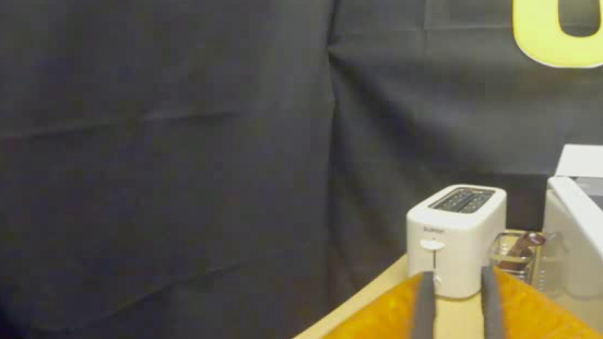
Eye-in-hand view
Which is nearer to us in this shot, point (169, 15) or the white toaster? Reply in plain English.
The closer one is the white toaster.
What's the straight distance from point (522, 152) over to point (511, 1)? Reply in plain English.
roughly 0.455 metres
